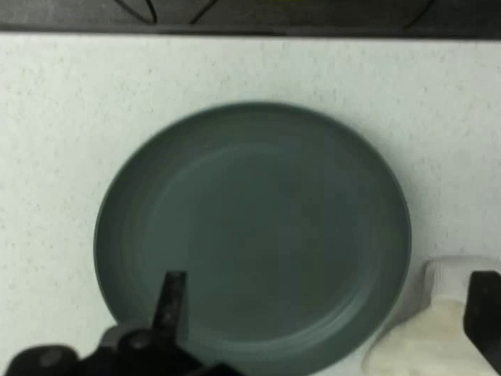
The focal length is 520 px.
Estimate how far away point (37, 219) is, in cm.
43.6
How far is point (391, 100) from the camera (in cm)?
40.0
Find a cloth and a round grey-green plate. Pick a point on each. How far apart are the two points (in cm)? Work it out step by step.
Cloth: pixel (427, 366), depth ≈ 47.8 cm
Round grey-green plate: pixel (255, 198), depth ≈ 42.7 cm
Offset in the image plane ≈ 22.3 cm
Depth offset = 47.8 - 42.7 = 5.1 cm
Total distance = √(offset in the image plane² + depth offset²) = √(22.3² + 5.1²) = 22.9 cm
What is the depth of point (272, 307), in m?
0.464
